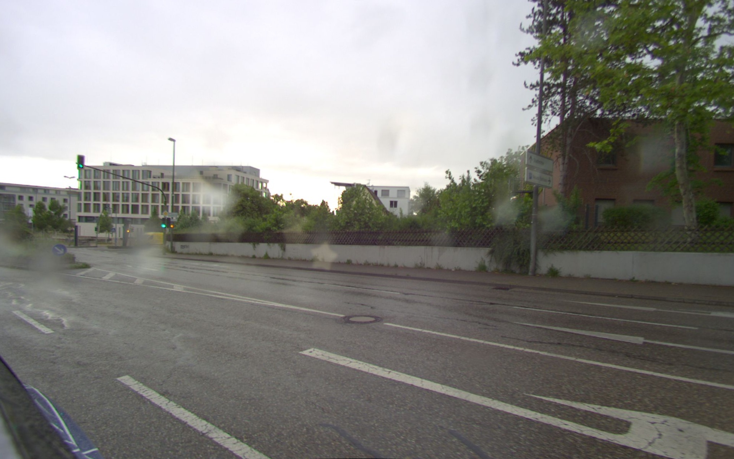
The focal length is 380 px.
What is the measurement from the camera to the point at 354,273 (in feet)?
51.9

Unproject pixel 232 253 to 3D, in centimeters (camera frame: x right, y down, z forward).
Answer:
(-917, 175, 2713)

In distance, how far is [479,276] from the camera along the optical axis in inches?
547

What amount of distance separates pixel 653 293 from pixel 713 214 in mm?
8887

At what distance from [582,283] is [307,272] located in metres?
10.9

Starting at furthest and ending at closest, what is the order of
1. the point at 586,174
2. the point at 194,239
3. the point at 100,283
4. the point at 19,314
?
the point at 194,239, the point at 586,174, the point at 100,283, the point at 19,314

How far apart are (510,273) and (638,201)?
56.3 ft

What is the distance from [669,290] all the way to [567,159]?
14.4 metres

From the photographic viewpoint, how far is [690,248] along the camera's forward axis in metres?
10.7

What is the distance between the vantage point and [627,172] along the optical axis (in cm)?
2469

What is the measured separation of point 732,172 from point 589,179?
8.10 metres

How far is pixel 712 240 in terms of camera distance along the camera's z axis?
10.4 metres

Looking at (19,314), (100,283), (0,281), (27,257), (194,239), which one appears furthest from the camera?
(194,239)

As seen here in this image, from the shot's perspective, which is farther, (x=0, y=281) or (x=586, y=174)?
(x=586, y=174)

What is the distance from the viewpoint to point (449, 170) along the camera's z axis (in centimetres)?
1665

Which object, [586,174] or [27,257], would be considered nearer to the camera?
[27,257]

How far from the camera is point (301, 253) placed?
21.9 meters

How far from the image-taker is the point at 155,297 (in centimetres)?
964

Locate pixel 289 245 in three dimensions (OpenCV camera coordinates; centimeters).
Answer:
(-428, 101, 2281)

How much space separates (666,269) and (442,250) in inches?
284

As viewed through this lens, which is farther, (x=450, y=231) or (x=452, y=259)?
(x=450, y=231)

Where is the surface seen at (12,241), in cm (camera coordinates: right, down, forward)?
(-2440, 89, 2664)

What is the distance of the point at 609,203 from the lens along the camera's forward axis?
2520cm
